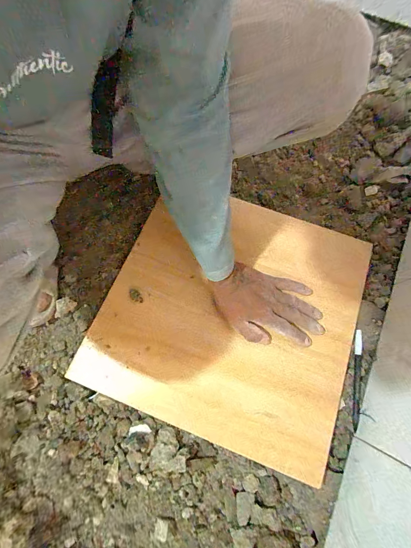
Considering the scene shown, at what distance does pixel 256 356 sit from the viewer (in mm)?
453

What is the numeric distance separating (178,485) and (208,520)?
7.3 cm

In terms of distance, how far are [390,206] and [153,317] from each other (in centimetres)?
49.0

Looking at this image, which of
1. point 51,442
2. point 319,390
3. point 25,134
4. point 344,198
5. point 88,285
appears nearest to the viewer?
point 25,134

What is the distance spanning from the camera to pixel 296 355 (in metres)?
0.45

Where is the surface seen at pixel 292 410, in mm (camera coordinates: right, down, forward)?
(129, 201, 431)

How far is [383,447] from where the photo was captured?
36.6 centimetres

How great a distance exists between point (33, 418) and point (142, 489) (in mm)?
187

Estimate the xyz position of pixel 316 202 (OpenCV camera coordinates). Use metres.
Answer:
(0.222, -0.143, 0.582)

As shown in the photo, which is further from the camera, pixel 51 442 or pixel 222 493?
pixel 222 493

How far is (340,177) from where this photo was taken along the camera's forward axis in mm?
585

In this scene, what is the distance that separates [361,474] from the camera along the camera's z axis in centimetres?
39.6

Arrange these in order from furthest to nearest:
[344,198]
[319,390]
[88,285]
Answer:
[344,198]
[88,285]
[319,390]

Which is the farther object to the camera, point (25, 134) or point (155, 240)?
point (155, 240)

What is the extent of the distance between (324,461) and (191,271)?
0.34 meters

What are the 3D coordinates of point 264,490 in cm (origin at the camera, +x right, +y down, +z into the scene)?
(8.8, 32.1, 43.3)

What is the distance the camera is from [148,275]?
0.50m

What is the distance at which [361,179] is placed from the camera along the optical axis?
0.58 m

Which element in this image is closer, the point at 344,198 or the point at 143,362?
the point at 143,362

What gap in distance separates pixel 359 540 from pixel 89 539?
374 mm

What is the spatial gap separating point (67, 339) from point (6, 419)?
130mm

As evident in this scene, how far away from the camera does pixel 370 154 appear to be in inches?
23.76

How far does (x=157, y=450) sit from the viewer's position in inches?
16.48
